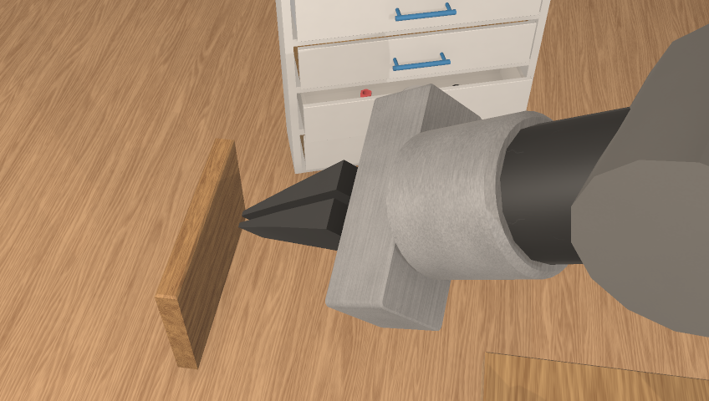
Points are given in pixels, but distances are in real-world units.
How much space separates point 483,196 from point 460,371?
1.283 metres

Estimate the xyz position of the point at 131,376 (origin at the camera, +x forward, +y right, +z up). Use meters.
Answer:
(1.511, -0.434, -0.343)

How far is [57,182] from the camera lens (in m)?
1.856

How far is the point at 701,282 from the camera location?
0.241 metres

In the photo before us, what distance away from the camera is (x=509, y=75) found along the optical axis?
6.031ft

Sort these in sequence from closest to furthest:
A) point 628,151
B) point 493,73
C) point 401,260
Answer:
point 628,151 → point 401,260 → point 493,73

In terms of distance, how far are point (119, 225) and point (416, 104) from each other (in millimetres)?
1518

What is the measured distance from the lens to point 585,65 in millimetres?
2155

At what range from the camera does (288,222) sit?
0.405m

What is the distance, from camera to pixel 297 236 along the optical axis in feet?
1.401

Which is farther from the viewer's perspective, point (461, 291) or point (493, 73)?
point (493, 73)

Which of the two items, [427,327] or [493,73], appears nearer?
[427,327]

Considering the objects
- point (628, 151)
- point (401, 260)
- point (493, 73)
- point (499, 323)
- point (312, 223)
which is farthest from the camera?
point (493, 73)

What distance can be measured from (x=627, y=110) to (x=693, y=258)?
2.38 inches

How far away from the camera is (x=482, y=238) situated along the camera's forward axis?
0.977ft

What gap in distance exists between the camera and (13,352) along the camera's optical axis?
154.6cm

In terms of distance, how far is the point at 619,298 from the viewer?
26.6cm

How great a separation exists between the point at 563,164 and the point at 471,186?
0.123 feet

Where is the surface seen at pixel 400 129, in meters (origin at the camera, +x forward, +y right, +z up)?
(0.364, 0.022, 0.034)

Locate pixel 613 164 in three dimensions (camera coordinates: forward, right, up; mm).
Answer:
(233, 78, 11)

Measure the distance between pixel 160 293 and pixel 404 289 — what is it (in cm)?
107.1

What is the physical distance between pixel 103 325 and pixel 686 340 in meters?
1.186

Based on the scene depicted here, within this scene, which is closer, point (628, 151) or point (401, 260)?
point (628, 151)
